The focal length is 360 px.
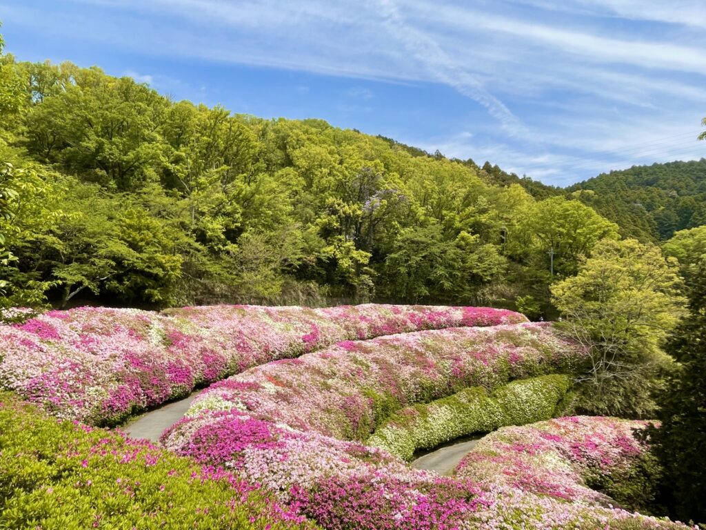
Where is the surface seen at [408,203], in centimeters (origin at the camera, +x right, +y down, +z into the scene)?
(747, -830, 4800)

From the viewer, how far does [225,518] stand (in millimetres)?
5781

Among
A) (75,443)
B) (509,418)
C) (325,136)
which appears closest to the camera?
(75,443)

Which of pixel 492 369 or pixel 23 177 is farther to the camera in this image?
pixel 492 369

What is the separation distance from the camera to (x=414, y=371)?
20.3 m

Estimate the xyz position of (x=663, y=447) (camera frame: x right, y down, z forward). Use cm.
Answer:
(1046, 614, 1202)

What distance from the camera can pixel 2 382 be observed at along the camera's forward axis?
1086cm

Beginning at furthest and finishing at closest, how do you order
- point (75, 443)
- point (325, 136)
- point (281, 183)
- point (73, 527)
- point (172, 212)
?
1. point (325, 136)
2. point (281, 183)
3. point (172, 212)
4. point (75, 443)
5. point (73, 527)

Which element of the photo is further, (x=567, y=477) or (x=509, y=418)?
(x=509, y=418)

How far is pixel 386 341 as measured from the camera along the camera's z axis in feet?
75.9

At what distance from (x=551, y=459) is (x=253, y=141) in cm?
4294

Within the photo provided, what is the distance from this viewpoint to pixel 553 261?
4525 cm

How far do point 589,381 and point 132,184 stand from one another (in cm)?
4059

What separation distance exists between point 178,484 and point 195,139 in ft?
131

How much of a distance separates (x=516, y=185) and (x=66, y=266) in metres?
67.9

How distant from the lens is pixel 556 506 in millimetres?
8062

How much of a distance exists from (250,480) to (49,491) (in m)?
4.18

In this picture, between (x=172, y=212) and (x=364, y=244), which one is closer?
(x=172, y=212)

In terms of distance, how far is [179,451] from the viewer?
9.86 m

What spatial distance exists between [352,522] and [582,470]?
452 inches

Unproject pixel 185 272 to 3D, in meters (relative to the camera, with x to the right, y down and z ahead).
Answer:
(-13.74, 0.59, 29.19)

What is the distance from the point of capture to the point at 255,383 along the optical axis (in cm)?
1488

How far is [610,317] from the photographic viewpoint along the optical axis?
79.3 ft
